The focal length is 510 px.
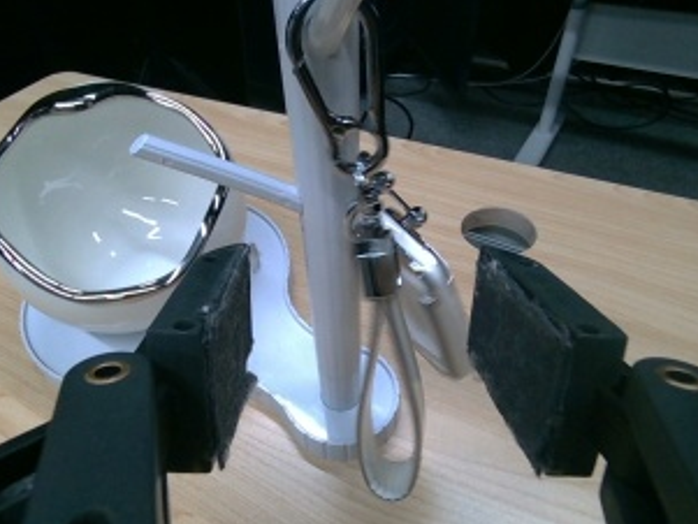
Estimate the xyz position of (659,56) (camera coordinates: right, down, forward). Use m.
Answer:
(0.801, -0.530, 1.346)

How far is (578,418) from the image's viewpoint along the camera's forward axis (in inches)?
3.07

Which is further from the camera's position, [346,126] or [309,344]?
[309,344]

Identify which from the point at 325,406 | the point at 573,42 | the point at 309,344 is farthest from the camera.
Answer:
the point at 573,42

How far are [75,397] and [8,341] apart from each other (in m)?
0.299

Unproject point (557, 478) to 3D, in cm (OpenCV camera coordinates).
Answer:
(9.4, 9.8, 23.0)

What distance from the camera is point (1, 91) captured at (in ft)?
3.492

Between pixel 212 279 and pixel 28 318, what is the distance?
267 mm

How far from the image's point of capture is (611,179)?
1.459 m

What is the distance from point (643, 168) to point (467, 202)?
4.502ft

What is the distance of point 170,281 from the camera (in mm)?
234

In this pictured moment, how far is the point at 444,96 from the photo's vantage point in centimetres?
184.6

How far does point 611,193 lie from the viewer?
0.377m

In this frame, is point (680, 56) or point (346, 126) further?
point (680, 56)

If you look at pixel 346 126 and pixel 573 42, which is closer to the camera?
pixel 346 126

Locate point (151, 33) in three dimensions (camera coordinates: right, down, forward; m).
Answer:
(-0.517, -0.599, 1.296)

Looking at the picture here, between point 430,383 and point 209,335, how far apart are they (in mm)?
212

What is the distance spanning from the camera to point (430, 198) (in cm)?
38.1

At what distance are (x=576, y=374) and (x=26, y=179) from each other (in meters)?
0.281

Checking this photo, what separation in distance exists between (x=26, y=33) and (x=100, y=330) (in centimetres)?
115.1

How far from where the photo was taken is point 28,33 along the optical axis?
1.081 metres

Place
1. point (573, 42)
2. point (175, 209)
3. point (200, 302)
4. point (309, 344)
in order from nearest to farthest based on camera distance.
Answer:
point (200, 302) → point (309, 344) → point (175, 209) → point (573, 42)

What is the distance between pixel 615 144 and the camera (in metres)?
1.586
